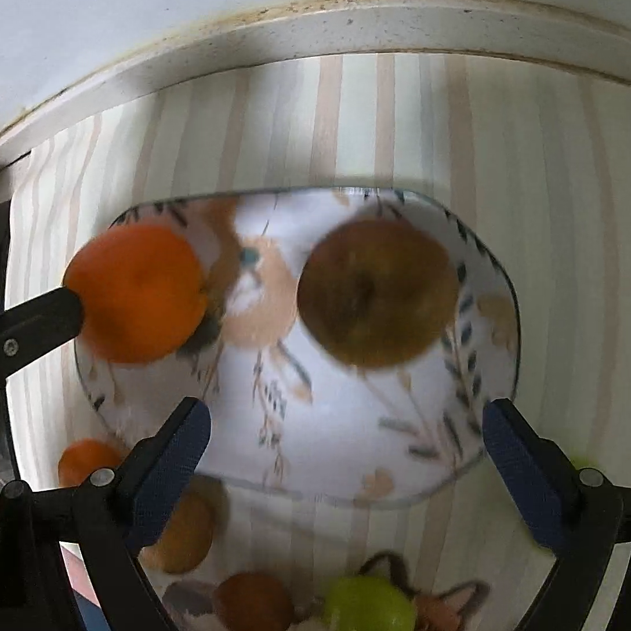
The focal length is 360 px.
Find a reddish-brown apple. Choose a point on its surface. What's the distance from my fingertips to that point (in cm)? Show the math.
Where the fingertips would meet: at (345, 400), depth: about 12.9 cm
Reddish-brown apple: at (376, 291), depth: about 12.8 cm
Ahead = object depth - fingertip depth = 12.8 - 12.9 = -0.1 cm
Right of the fingertips: about 1.1 cm
Down from the fingertips: about -4.0 cm
Straight-line distance = sqrt(ahead^2 + right^2 + down^2) = sqrt((-0.1)^2 + 1.1^2 + (-4.0)^2) = 4.1 cm
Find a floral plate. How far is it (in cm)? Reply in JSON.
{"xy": [289, 430], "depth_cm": 19.0}
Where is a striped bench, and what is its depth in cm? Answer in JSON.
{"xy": [608, 233], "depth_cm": 16.7}
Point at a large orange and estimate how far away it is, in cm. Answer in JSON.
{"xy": [138, 291], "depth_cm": 14.5}
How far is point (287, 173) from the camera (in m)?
0.206
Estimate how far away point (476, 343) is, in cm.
16.5
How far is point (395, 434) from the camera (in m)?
0.178
